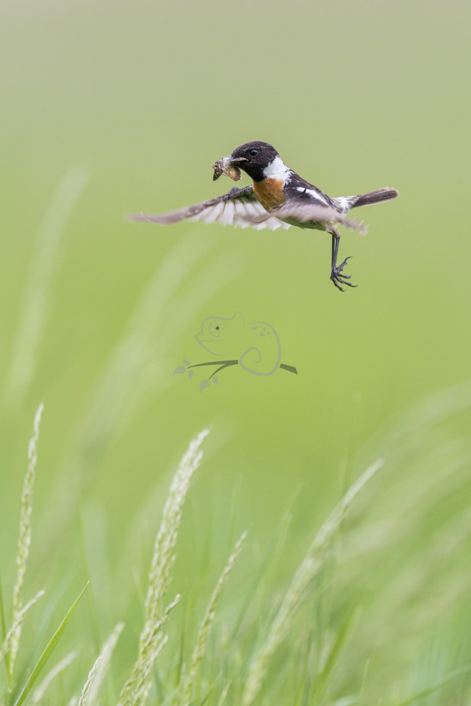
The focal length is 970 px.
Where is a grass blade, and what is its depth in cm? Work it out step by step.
Position in the image: (23, 536)
Endpoints: (11, 684), (40, 405)
Size in pixels = √((40 − 11)² + (684 − 405)²) = 281 px
Real size ≈ 12.5 cm
Distance = focal length × real size ÷ size in pixels = 970 × 12.5 ÷ 281 = 43.1 cm
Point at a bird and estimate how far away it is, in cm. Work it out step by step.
Position in the image: (276, 203)
Endpoints: (130, 215), (395, 196)
Size in pixels = √((395 − 130)² + (215 − 196)²) = 266 px
Real size ≈ 12.8 cm
Distance = focal length × real size ÷ size in pixels = 970 × 12.8 ÷ 266 = 46.7 cm
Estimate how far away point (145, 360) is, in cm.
61.1
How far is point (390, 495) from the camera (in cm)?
65.2
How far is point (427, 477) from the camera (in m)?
0.64
